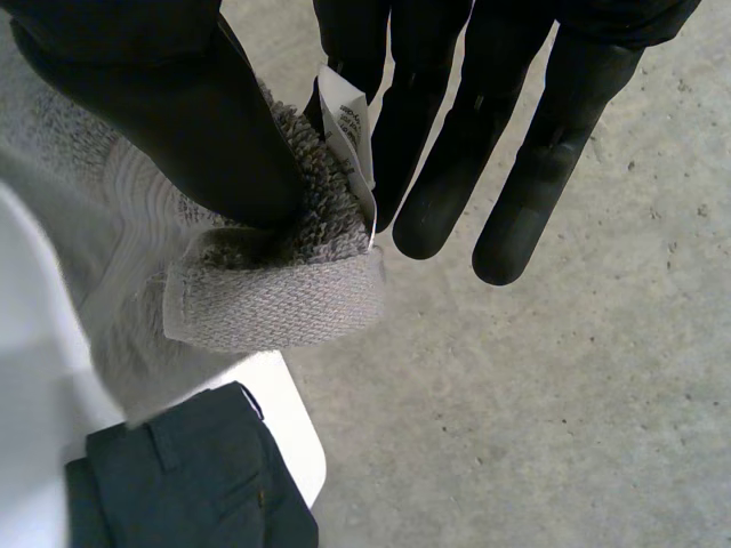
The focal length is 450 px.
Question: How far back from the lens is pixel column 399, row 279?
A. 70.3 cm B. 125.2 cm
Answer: A

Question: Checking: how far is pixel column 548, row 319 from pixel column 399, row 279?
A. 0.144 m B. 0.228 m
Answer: B

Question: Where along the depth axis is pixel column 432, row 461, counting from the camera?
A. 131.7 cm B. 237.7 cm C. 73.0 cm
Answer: C

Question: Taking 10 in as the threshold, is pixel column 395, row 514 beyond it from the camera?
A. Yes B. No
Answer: A

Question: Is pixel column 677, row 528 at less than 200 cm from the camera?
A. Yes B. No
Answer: A

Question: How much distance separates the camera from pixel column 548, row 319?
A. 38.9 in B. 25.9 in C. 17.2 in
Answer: B

